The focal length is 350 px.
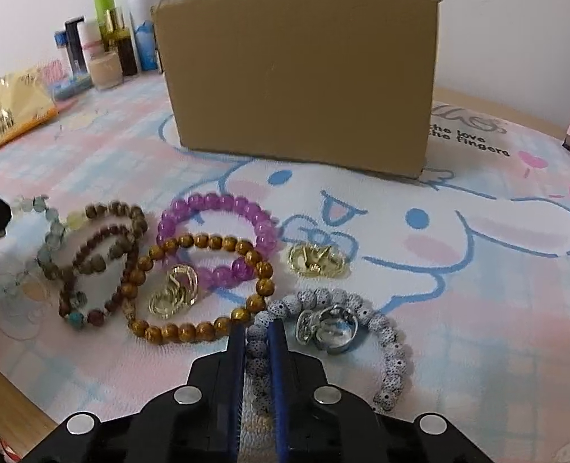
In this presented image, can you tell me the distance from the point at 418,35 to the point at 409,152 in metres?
0.072

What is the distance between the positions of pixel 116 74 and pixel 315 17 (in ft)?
1.216

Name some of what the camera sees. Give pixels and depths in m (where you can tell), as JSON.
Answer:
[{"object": "gold clip", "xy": [315, 259], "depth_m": 0.163}, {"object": "amber bracelet", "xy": [200, 285]}, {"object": "white speckled bracelet", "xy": [391, 341]}]

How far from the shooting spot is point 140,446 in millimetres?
56

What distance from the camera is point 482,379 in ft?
0.385

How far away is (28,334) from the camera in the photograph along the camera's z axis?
13.1cm

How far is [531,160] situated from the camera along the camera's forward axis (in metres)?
0.249

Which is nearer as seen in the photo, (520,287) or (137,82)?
(520,287)

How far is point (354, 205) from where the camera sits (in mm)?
198

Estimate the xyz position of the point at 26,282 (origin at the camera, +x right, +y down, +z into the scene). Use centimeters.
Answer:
(-14.7, 2.8, 15.5)

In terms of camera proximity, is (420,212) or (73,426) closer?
(73,426)

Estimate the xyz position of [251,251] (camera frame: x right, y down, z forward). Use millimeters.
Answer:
(-15, 9, 151)

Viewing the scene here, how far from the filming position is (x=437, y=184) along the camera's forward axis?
0.714ft

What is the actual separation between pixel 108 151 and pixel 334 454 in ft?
0.929

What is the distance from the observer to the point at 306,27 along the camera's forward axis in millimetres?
163

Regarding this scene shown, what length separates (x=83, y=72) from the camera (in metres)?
0.449

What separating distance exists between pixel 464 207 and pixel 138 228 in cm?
19.8

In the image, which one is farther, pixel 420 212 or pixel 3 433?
pixel 420 212
